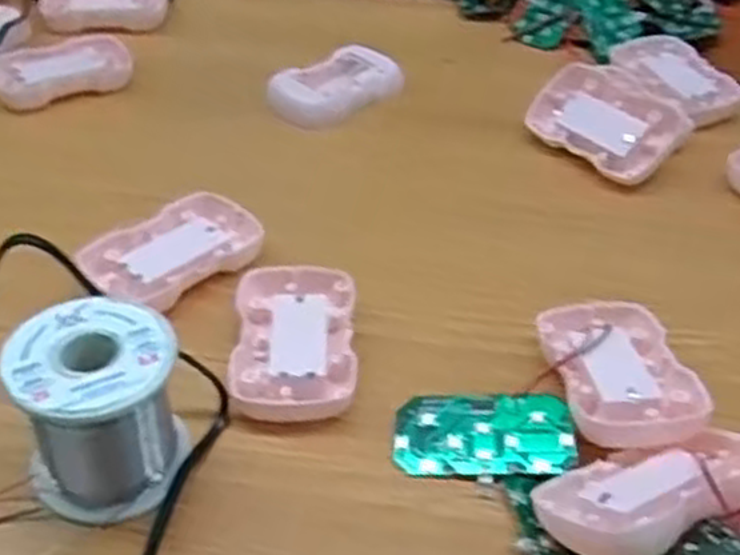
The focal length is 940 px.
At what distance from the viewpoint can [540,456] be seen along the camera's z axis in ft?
1.26

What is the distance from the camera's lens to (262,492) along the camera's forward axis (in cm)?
36.9

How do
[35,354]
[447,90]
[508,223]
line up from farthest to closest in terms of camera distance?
1. [447,90]
2. [508,223]
3. [35,354]

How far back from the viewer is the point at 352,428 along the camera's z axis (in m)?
0.40

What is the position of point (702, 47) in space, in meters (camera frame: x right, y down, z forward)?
(0.228, -0.158, 0.644)

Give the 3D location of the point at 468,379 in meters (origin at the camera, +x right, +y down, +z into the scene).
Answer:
(0.045, 0.046, 0.424)

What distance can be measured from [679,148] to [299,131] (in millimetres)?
230

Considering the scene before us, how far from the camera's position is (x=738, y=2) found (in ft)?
2.23

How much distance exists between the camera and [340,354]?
41.7cm

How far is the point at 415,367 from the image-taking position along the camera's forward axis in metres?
0.43

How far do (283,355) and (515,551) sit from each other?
130mm

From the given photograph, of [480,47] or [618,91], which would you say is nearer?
[618,91]

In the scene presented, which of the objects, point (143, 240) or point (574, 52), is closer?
point (143, 240)

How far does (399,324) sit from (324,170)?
14.4 cm

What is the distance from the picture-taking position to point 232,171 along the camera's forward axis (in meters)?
0.54

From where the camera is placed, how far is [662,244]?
1.700 feet

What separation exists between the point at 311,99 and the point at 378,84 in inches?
1.88

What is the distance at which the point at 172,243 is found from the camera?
1.563 feet

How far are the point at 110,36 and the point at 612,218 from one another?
0.37 m

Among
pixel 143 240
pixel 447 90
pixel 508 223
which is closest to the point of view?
pixel 143 240

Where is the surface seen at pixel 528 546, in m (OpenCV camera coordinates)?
(0.060, 0.102, 0.355)
